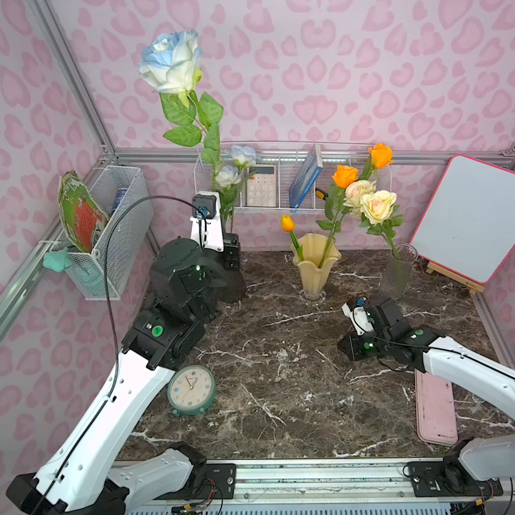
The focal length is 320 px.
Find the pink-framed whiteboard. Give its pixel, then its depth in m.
(472, 221), 0.926 m
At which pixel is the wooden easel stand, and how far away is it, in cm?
(473, 287), 107.5 cm
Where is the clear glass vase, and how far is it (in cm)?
(403, 254), 100.2 cm
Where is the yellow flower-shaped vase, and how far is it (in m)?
(313, 275), 0.940 m
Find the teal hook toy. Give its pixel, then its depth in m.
(58, 260), 0.637 m
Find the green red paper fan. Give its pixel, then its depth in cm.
(82, 217), 76.9 cm
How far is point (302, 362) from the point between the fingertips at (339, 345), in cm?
15.1
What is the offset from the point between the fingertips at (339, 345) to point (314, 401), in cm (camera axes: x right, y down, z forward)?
-6.3, 15.6, 2.5
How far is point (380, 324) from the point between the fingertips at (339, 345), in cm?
19.9
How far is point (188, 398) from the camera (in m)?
0.85
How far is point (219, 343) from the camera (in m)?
0.98
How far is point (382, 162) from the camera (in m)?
0.86
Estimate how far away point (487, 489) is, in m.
0.73
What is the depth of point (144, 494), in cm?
52.1
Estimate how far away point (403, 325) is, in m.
0.66
